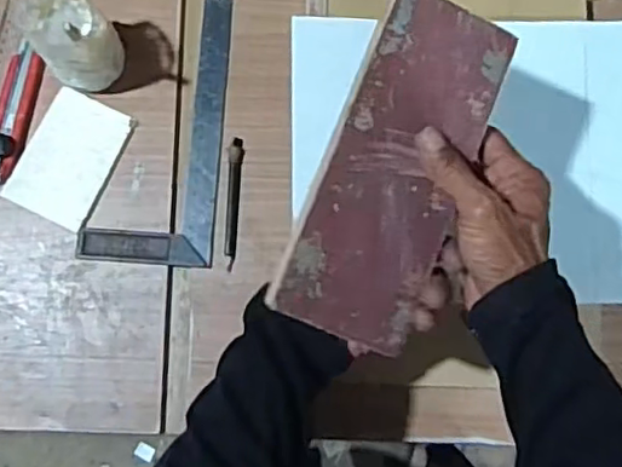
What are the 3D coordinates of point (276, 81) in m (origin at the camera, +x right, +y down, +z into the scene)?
(-0.030, -0.133, 0.632)

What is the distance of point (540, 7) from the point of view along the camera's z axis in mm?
630

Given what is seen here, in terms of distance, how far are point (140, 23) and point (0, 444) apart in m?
0.974

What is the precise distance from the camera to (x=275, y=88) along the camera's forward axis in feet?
2.072

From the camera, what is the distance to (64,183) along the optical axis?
2.033 ft

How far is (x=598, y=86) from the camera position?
0.613 metres

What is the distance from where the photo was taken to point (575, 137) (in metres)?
0.611

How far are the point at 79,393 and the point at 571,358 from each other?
1.274ft

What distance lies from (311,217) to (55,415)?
12.22 inches

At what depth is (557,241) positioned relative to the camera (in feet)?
1.990

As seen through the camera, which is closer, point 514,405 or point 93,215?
point 514,405

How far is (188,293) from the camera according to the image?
2.028ft

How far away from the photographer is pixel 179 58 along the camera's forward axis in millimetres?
644

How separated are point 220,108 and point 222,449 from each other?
0.309m

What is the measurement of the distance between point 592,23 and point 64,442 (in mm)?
1105

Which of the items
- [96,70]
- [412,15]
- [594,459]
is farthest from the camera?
[96,70]

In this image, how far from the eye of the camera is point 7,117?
623 mm

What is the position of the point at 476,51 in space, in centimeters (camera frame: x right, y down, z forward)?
(10.3, -11.4, 45.6)

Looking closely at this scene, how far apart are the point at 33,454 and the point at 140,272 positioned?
859mm

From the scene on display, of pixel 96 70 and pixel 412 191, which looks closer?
pixel 412 191

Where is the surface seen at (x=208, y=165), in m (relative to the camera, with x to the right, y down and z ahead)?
(-0.088, -0.059, 0.622)

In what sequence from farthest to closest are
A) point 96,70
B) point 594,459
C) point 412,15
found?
point 96,70 → point 412,15 → point 594,459

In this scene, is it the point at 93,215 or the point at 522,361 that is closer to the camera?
the point at 522,361
